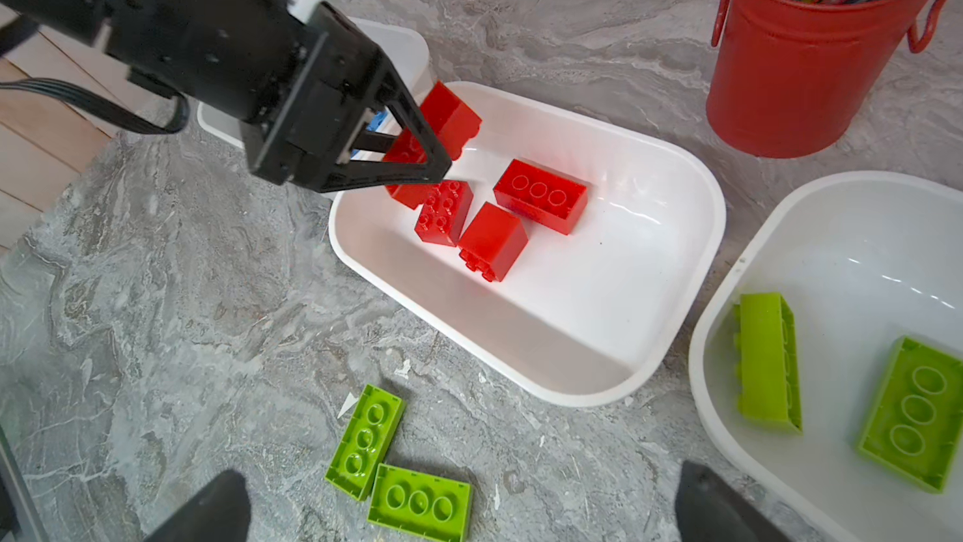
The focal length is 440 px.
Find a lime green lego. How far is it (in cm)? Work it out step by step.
Pixel: (918, 415)
Edges: (896, 472), (946, 354)
Apparent span = sqrt((946 - 896)^2 + (472 - 354)^2) = 128 px
True span: about 6.4 cm
Depth = focal length * true span / apparent span = 440 * 6.4 / 128 = 22.0 cm
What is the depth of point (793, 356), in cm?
24.6
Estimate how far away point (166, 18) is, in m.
0.15
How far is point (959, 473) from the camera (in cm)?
21.4
